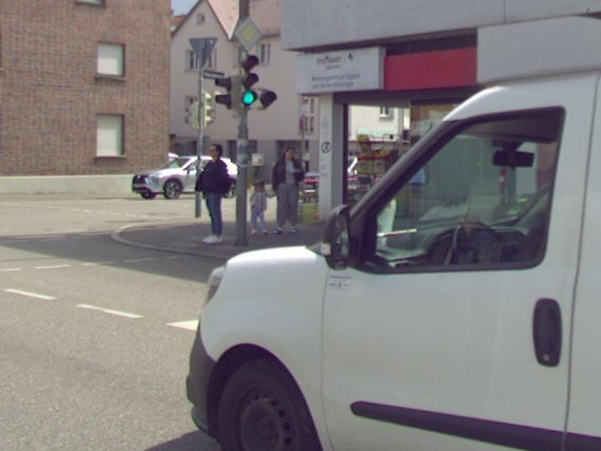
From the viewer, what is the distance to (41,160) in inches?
1451

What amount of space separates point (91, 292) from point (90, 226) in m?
11.3

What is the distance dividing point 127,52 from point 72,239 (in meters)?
22.7

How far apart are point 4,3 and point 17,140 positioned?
16.7ft

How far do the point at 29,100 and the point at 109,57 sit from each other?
410cm

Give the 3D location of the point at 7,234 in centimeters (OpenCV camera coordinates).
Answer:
(-596, 13, 1915)

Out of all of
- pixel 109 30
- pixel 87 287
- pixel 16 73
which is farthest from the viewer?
pixel 109 30

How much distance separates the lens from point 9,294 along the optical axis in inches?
403

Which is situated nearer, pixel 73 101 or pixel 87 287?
pixel 87 287

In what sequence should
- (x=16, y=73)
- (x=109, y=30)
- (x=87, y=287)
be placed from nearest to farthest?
1. (x=87, y=287)
2. (x=16, y=73)
3. (x=109, y=30)

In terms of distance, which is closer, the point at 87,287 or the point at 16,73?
the point at 87,287

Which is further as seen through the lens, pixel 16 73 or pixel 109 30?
pixel 109 30

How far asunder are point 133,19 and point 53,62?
13.7 ft

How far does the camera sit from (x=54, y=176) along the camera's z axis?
1470 inches

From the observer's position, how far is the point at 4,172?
118ft

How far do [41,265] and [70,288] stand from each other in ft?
8.98

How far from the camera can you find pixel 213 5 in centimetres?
5167

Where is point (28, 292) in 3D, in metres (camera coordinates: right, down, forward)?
(-3.03, 0.70, 10.55)

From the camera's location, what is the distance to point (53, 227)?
21.0 metres

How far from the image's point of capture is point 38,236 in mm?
18913

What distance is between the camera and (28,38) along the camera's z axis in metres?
36.1

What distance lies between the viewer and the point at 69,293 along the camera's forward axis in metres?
10.5

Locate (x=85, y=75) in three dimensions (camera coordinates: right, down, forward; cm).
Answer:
(-893, -603, 3794)
